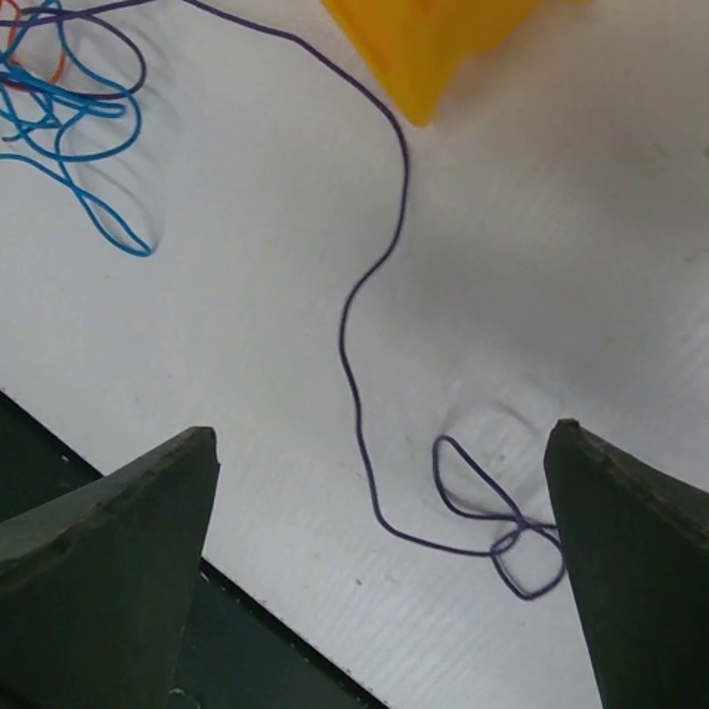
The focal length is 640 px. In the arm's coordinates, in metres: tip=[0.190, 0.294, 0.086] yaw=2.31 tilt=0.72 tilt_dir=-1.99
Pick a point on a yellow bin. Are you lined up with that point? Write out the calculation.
Yellow bin: at (414, 36)
Going straight down, the gripper lands at: (444, 360)
Error right in the image ≈ 0.004 m
Error up in the image ≈ 0.090 m
Image right, in the arm's axes = (cos(yaw), sin(yaw)) = (cos(2.31), sin(2.31)) = (-0.674, 0.739)
Image up, in the arm's axes = (-sin(yaw), cos(yaw)) = (-0.739, -0.674)
Move = error right × image right + error up × image up = 0.004 × (-0.674, 0.739) + 0.090 × (-0.739, -0.674) = (-0.069, -0.058) m
Target = tip + move = (0.190, 0.294) + (-0.069, -0.058) = (0.121, 0.236) m
Distance to move = √((-0.069)² + (-0.058)²) = 0.090 m
Lined up (within 0.02 m)? 0.090 ≥ 0.02, so no
